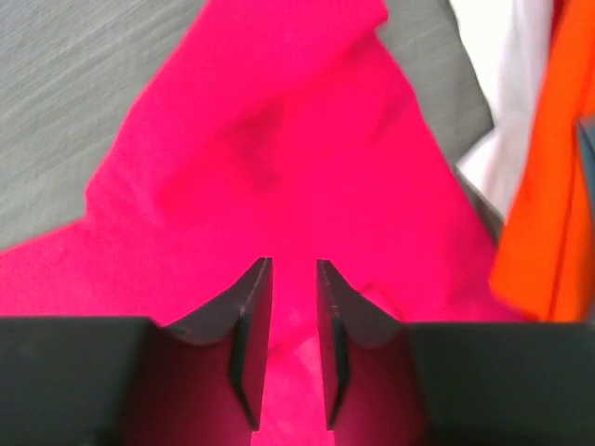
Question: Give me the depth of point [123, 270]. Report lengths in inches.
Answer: 9.2 inches

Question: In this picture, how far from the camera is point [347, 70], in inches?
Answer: 7.4 inches

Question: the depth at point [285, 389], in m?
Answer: 0.228 meters

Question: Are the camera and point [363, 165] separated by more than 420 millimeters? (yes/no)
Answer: no

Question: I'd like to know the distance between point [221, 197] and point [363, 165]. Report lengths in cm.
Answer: 8.3 centimeters

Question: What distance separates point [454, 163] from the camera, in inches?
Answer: 7.6 inches

